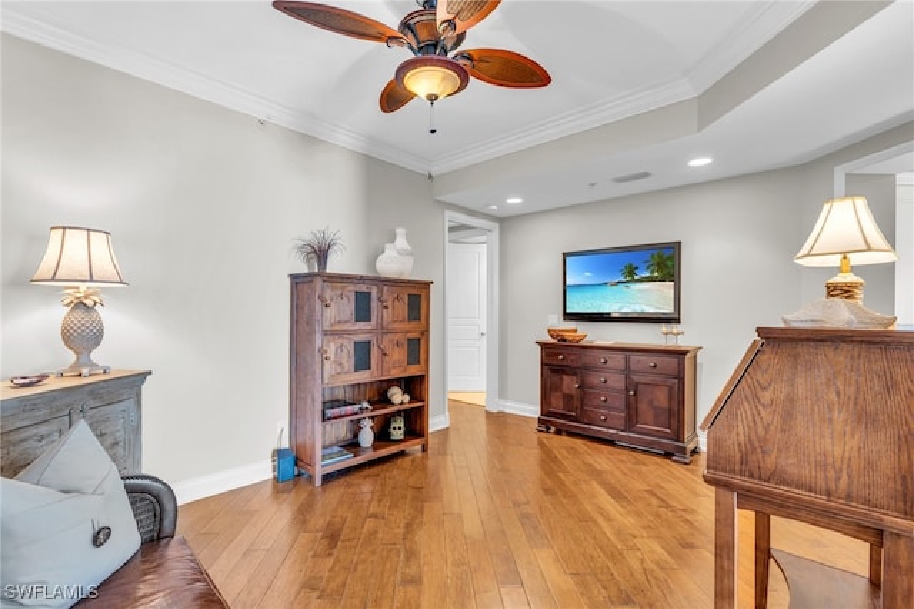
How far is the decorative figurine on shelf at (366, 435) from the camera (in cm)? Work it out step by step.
Opposite edges: (366, 417), (366, 448)
Physical size: about 24.9 cm
Size in the image = 448 - 417 = 31 px
Focal length: about 430 px
Distance = focal length * physical size / size in the image = 430 * 24.9 / 31 = 345.4 cm
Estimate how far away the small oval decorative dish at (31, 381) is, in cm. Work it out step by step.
Opposite edges: (10, 381), (48, 377)
Physical size: about 17.2 cm
Size in the image = sqrt((48 - 10)^2 + (381 - 377)^2) = 38 px
Distance = focal length * physical size / size in the image = 430 * 17.2 / 38 = 194.6 cm
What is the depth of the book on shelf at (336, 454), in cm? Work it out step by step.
Opposite edges: (321, 462), (353, 453)
Physical size: about 24.4 cm
Size in the image = sqrt((353 - 321)^2 + (462 - 453)^2) = 33 px
Distance = focal length * physical size / size in the image = 430 * 24.4 / 33 = 317.9 cm
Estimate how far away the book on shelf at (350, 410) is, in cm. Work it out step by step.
Opposite edges: (322, 412), (370, 403)
Physical size: about 37.2 cm
Size in the image = sqrt((370 - 322)^2 + (412 - 403)^2) = 49 px
Distance = focal length * physical size / size in the image = 430 * 37.2 / 49 = 326.4 cm
